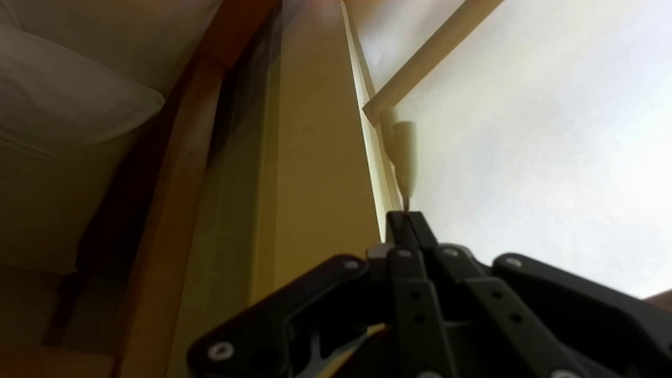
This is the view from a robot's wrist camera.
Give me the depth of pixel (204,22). I'd estimate 702 mm.
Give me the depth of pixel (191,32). I'd estimate 715 mm.
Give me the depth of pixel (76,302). I'd estimate 1162 mm.
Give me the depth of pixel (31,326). I'd estimate 1082 mm.
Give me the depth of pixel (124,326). I'd estimate 368 mm.
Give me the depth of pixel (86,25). I'd estimate 697 mm.
